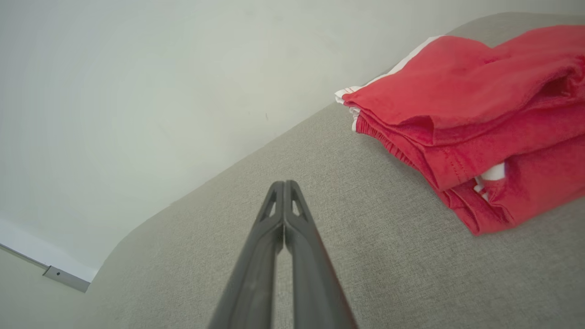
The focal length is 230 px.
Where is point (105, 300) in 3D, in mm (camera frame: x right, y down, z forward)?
(-356, 227, 404)

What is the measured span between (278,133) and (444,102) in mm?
510

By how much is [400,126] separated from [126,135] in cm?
74.2

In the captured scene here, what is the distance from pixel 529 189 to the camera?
0.431ft

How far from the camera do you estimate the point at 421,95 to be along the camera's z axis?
182 millimetres

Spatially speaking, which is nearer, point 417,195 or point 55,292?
point 417,195

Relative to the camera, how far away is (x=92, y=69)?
0.532m

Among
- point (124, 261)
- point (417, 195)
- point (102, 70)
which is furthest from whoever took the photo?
point (102, 70)

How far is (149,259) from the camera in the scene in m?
0.401

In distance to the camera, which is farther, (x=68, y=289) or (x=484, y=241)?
(x=68, y=289)

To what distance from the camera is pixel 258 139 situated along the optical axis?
2.142 feet

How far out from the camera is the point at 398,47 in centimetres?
51.7

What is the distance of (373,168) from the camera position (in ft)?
0.788

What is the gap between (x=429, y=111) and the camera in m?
0.154

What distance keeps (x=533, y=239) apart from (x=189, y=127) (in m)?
0.693

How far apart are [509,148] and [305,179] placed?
199 millimetres

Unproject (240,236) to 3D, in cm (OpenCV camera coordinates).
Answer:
(-6.8, 7.1, 29.0)

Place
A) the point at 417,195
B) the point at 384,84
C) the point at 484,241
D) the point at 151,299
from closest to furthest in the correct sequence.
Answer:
the point at 484,241 → the point at 417,195 → the point at 384,84 → the point at 151,299

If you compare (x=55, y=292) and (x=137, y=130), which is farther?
(x=55, y=292)

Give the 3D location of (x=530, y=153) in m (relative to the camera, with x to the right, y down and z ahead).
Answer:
(0.158, -0.019, 0.140)

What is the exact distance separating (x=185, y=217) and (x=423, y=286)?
1.344 feet

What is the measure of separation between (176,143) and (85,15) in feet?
1.129

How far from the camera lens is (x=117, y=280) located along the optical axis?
0.429 metres
